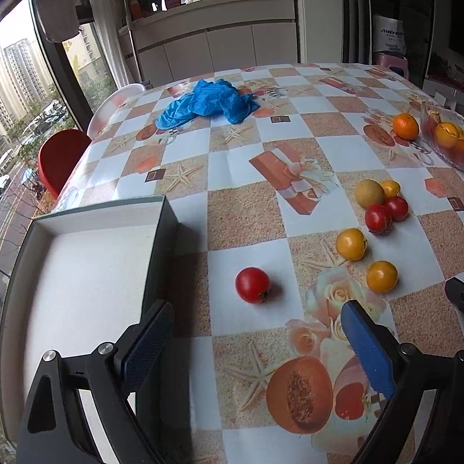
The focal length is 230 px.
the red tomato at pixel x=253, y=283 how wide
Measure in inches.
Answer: 0.9 inches
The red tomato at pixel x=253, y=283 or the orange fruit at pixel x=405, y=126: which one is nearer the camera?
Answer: the red tomato
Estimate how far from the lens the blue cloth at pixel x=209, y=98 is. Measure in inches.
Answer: 11.0 inches
